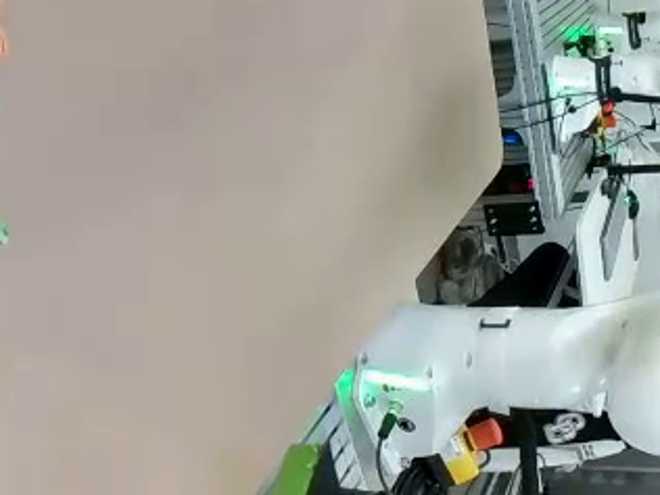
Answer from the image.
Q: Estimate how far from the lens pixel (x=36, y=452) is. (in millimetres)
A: 310 millimetres
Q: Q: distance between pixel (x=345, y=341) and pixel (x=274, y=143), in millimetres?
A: 166 millimetres
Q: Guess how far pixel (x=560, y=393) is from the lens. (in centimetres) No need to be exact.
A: 77 centimetres
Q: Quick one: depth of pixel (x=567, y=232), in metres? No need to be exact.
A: 2.48 metres
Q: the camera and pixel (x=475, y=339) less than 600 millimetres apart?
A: nope
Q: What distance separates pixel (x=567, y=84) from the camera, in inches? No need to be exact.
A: 68 inches
